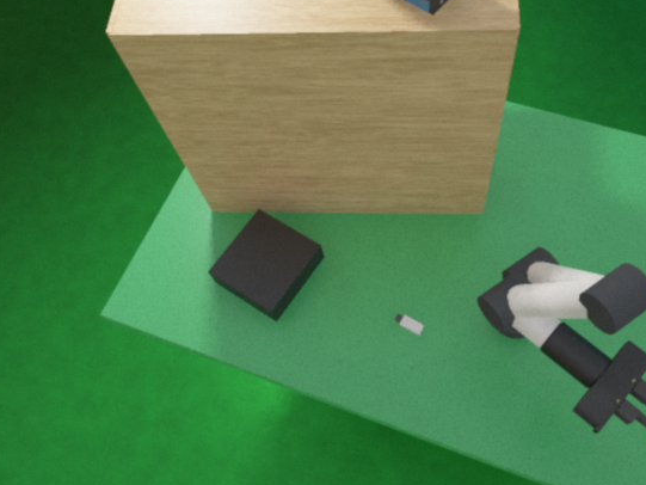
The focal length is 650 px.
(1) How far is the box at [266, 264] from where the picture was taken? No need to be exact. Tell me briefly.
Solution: Maybe 112 cm.
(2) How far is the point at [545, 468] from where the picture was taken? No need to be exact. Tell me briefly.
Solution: Maybe 97 cm.
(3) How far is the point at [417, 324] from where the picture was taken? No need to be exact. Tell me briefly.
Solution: Maybe 108 cm.
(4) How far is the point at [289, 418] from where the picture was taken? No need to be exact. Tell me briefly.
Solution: Maybe 199 cm.
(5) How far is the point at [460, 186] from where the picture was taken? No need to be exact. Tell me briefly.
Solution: Maybe 109 cm.
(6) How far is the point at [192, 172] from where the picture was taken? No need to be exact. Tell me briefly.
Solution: Maybe 112 cm.
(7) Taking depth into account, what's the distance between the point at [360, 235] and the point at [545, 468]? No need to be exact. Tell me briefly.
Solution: Somewhere around 49 cm.
